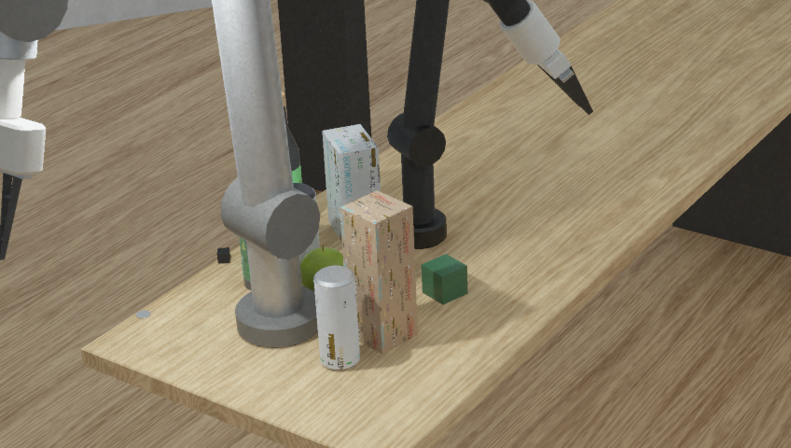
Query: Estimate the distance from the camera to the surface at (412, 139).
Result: It's 2.17 meters away.
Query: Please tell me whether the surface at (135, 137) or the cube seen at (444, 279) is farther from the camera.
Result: Looks like the surface at (135, 137).
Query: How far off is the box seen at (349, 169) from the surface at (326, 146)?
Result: approx 0.08 meters
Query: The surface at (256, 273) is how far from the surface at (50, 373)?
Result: I'd say 1.45 meters.
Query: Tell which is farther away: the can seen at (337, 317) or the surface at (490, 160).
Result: It would be the surface at (490, 160).
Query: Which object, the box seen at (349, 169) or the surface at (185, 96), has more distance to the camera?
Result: The surface at (185, 96) is farther.
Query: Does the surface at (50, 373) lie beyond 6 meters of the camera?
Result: No
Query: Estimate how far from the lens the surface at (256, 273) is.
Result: 2.01 meters or so.
